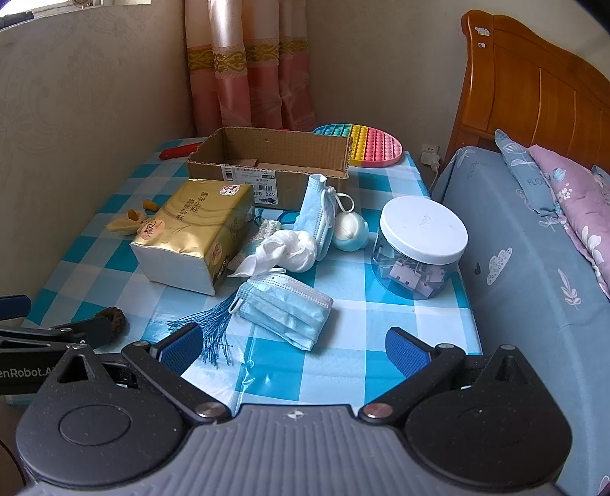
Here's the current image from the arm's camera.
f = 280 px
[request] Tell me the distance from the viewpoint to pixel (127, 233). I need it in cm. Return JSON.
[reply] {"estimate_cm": 35.4}
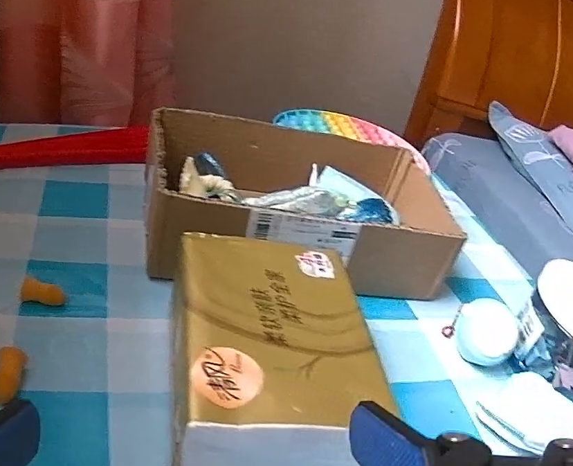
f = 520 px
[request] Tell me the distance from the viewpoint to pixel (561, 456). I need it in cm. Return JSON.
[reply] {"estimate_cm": 8.5}
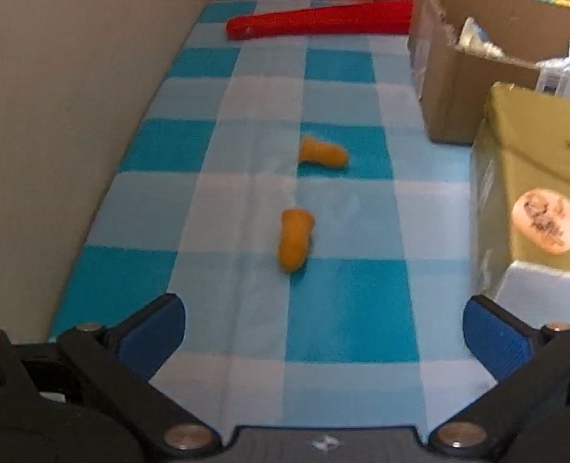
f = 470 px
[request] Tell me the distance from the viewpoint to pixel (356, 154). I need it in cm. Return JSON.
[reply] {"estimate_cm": 27.2}
